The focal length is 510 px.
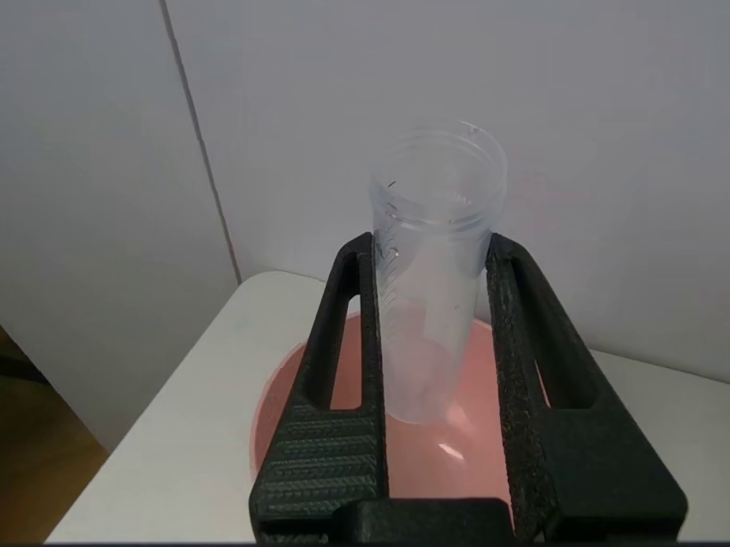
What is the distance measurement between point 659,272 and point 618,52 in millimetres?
139

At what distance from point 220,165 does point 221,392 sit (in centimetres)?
15.6

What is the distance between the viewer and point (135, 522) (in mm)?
296

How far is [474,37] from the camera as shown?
0.245 metres

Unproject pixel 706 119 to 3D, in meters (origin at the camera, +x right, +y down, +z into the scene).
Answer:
(0.163, -0.073, 0.233)

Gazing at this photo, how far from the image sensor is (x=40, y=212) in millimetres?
474

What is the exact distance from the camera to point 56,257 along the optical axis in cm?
52.6

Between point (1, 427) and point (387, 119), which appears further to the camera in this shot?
point (1, 427)

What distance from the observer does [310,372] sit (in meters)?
0.090

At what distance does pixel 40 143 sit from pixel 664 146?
0.433 meters

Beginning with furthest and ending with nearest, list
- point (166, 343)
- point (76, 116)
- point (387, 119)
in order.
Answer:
point (166, 343), point (76, 116), point (387, 119)

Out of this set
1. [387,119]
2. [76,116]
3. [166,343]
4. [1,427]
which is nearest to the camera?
[387,119]

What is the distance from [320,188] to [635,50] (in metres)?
0.200

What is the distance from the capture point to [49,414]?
1.229 meters

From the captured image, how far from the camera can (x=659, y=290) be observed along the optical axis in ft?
1.015

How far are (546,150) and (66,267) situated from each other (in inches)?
19.02

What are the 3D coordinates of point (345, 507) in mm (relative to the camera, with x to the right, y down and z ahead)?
(-3, 31, 67)

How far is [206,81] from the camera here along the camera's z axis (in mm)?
313

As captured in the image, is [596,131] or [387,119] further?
[387,119]

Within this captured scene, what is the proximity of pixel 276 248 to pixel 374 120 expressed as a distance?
14.9 cm

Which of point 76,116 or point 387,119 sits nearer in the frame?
point 387,119

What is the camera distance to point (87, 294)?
0.561 m

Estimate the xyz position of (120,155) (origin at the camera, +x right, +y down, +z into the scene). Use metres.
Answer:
(-0.179, -0.087, 0.383)
